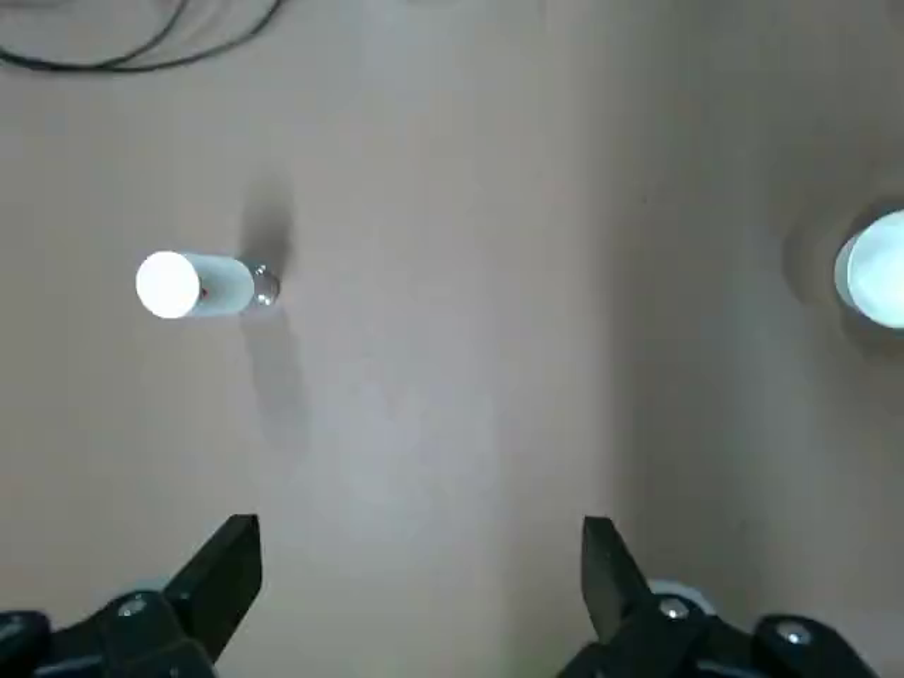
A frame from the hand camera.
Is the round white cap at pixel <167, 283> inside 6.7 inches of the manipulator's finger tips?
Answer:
No.
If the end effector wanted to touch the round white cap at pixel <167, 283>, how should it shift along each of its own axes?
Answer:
Left: 9.9 inches, up: 2.6 inches and forward: 13.1 inches.
